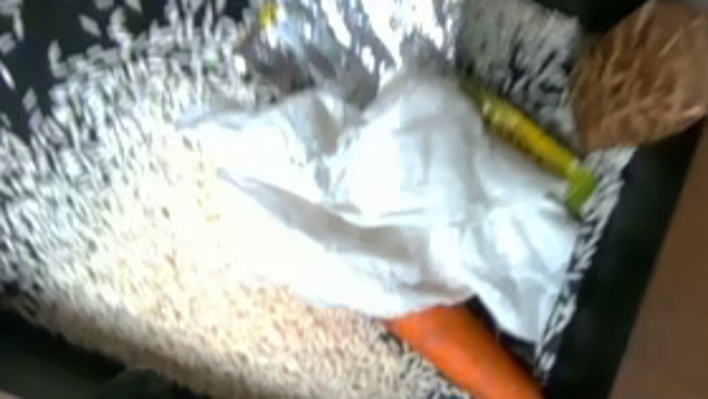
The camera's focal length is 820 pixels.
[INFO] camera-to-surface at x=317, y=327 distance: 0.293 metres.
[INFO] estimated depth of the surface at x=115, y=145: 0.297 metres.
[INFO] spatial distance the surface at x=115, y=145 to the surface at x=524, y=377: 0.162 metres.
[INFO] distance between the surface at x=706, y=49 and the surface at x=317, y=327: 0.158 metres.
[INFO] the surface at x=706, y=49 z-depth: 0.232 metres.
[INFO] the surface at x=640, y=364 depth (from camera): 0.288 metres.
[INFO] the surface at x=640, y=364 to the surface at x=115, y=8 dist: 0.225 metres.
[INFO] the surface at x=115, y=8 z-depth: 0.296 metres.
